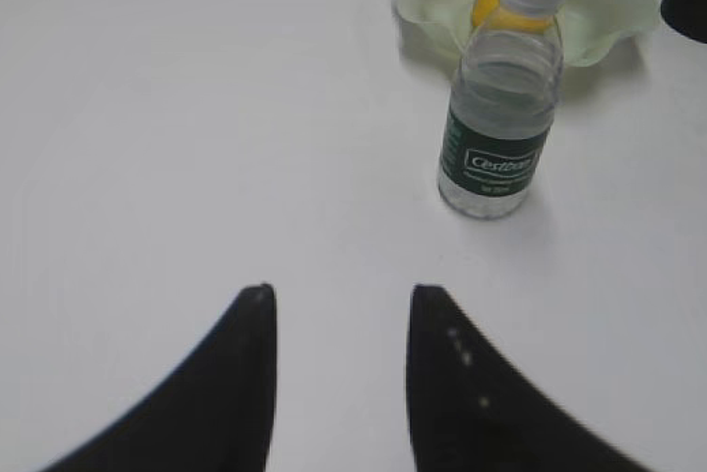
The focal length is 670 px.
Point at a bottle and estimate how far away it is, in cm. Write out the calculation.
Pixel: (506, 86)
Edges: (457, 75), (556, 94)
Apparent size = √((556 - 457)² + (94 - 75)²) = 101 px
Physical size ≈ 5.4 cm
Depth = focal length · physical size / apparent size = 670 · 5.4 / 101 = 35.8 cm
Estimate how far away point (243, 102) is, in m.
0.507
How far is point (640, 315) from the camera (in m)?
0.389
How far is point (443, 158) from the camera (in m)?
0.426
